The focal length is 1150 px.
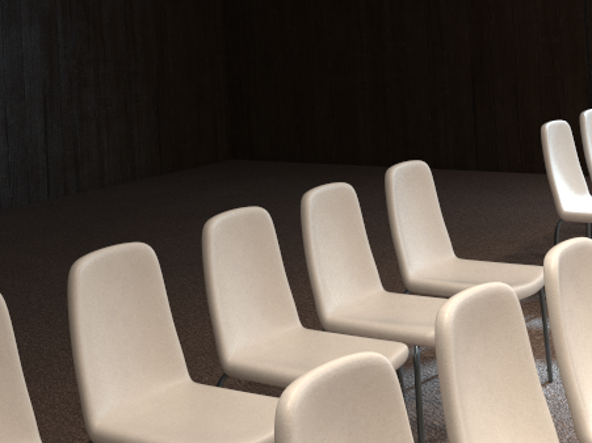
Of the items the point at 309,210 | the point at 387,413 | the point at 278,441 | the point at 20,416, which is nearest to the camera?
the point at 278,441

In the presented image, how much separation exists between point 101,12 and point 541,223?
4.55 m

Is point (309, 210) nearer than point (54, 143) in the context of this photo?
Yes

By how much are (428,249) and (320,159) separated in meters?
6.71

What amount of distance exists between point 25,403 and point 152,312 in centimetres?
54

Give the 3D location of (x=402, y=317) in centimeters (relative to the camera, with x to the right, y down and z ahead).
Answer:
(37, 33, 421)

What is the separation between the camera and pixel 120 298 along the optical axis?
11.1 ft

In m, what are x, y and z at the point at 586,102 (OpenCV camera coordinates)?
(2.46, -1.01, 9.96)

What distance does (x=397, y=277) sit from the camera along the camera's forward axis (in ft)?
22.2

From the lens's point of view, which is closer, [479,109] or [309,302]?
[309,302]

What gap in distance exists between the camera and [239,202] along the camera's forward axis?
9504 millimetres

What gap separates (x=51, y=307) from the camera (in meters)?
6.39

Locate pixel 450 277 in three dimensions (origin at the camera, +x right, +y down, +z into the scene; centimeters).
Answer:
(61, 21, 477)

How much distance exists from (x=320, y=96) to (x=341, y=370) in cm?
933

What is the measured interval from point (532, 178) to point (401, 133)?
1.46 metres

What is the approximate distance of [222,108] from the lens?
1201 centimetres

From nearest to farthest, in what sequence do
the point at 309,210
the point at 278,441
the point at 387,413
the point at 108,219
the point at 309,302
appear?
the point at 278,441, the point at 387,413, the point at 309,210, the point at 309,302, the point at 108,219

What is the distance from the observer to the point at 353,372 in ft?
7.42

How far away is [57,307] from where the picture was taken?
21.0ft

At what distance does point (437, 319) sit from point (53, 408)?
2616 millimetres

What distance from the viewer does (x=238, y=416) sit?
328 cm

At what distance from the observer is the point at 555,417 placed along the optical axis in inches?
179
